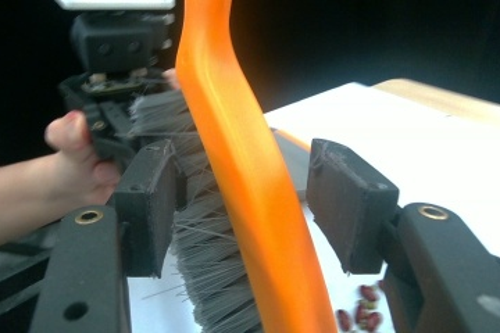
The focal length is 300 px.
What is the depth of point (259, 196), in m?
0.086
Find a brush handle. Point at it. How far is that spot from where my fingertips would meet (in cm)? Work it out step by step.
Where the fingertips would meet: at (244, 183), depth: about 11.2 cm
Brush handle: at (267, 217), depth: about 8.6 cm
Ahead = object depth - fingertip depth = 8.6 - 11.2 = -2.6 cm
Right of the fingertips: about 0.4 cm
Down from the fingertips: about 0.8 cm
Straight-line distance = sqrt(ahead^2 + right^2 + down^2) = sqrt((-2.6)^2 + 0.4^2 + 0.8^2) = 2.7 cm
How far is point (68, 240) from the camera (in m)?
0.064
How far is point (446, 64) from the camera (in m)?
1.133
